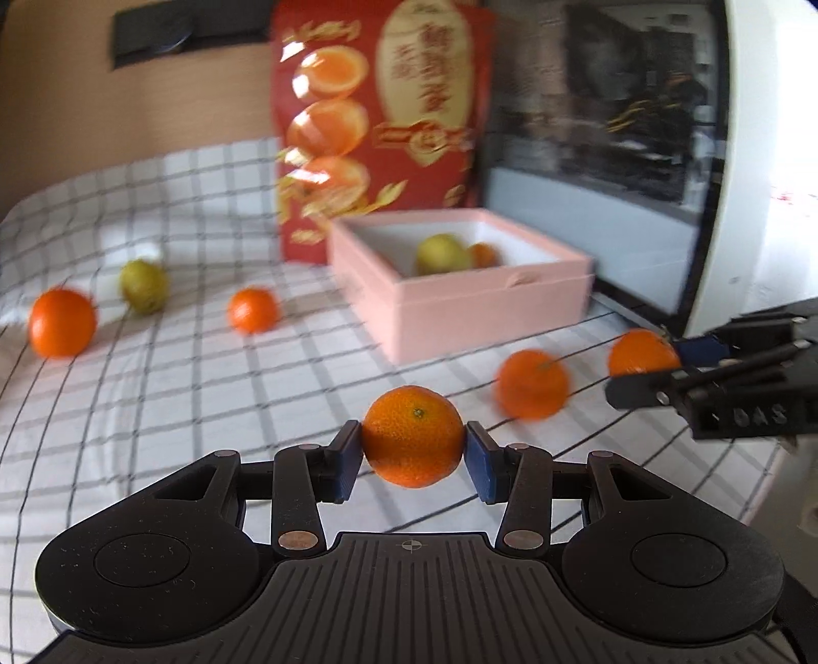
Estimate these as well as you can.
Distance of the orange fruit seen at (413, 432) relative to the green fruit seen at (143, 282)?
34.2 centimetres.

Estimate depth: the pink box.
30.6 centimetres.

Before I pick it up, is the orange fruit seen at (413, 432) wider than 2 centimetres?
Yes.

